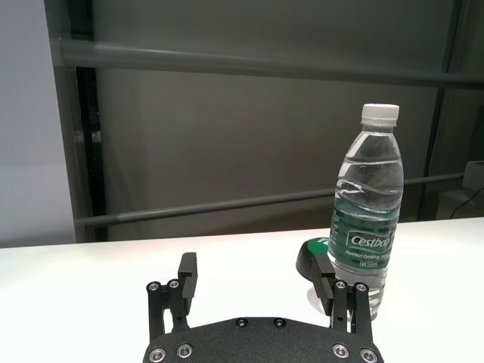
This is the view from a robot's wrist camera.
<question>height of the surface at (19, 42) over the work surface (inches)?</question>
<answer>11.5 inches</answer>
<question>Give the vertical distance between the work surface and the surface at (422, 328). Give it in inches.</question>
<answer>0.0 inches</answer>
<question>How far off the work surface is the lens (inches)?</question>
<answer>8.8 inches</answer>
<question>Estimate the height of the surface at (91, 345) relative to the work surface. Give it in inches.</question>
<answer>0.0 inches</answer>
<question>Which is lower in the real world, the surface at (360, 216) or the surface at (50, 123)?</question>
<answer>the surface at (360, 216)</answer>
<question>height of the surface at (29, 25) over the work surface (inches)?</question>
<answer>12.3 inches</answer>
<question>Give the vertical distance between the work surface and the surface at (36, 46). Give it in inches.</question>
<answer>11.4 inches</answer>
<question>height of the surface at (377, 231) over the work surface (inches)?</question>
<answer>4.3 inches</answer>
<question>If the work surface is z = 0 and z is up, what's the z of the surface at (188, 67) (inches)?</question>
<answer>11.5 inches</answer>
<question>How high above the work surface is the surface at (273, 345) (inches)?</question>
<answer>5.8 inches</answer>
